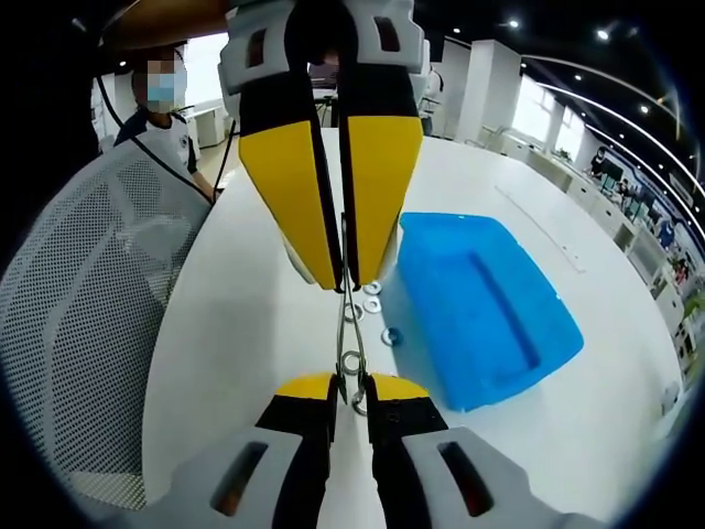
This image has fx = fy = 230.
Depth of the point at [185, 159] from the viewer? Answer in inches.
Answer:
About 24.0 inches.
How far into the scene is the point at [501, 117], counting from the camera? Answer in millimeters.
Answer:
About 2879 millimeters.
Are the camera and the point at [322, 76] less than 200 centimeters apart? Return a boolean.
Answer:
True
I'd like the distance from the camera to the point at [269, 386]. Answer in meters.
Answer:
About 0.134 meters.
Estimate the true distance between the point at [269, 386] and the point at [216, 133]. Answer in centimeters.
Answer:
About 440.1 centimeters.
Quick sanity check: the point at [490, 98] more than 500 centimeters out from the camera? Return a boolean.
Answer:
False
